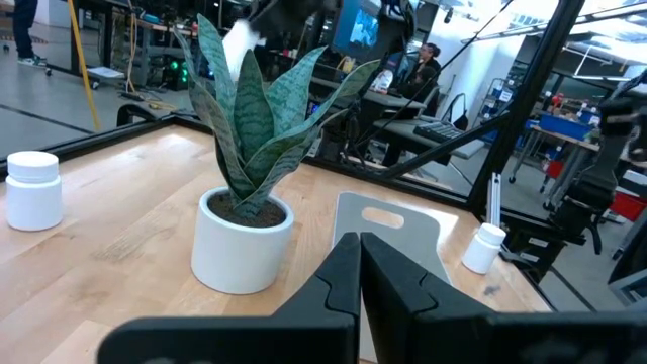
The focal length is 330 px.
From the camera's view, can you rule out the white cylinder near (239, 252) being to the left of the bottle near (34, 192)?
Answer:
yes
A list of the two items meant to run from right to left was accidentally written left to right. Which item heads that mistaken list, the bottle near (34, 192) or the white cylinder near (239, 252)?
Answer:
the bottle
